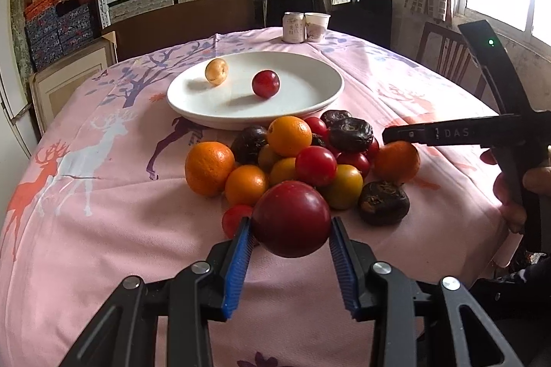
1. Which horizontal direction in the camera image points from the yellow fruit seen at (217, 71) toward the paper cup: left or right?
Right.
2. Suppose one were moved onto the camera's line of sight to the other, both keeping their distances. Which of the dark red plum or the yellow fruit seen at (217, 71) would be blocked?
The yellow fruit.
3. Suppose a leash fixed at the camera lets a toy go as far as the dark red plum at most. Could the toy get to the paper cup?
No.
